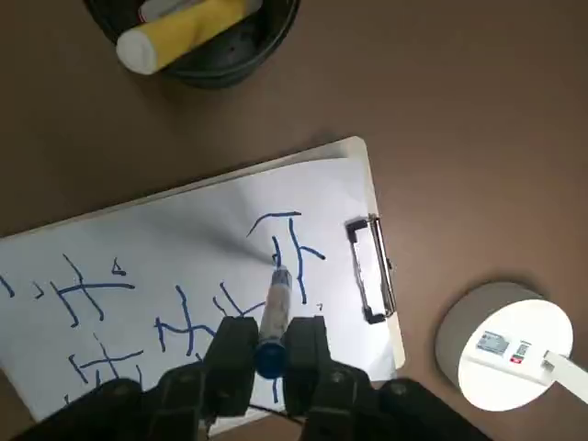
**Between the point at (474,67) and the point at (559,373), what's closest to the camera?**
The point at (474,67).

**What's the z-distance of the metal clip at pixel (367,268) from the camera?**
Approximately 29.7 centimeters.

**Does the gap between the lens and the point at (495,285) exceed 50 centimeters? Answer yes or no.**
No.

**Estimate the camera's range to the point at (454,153).**
Approximately 28.8 centimeters.

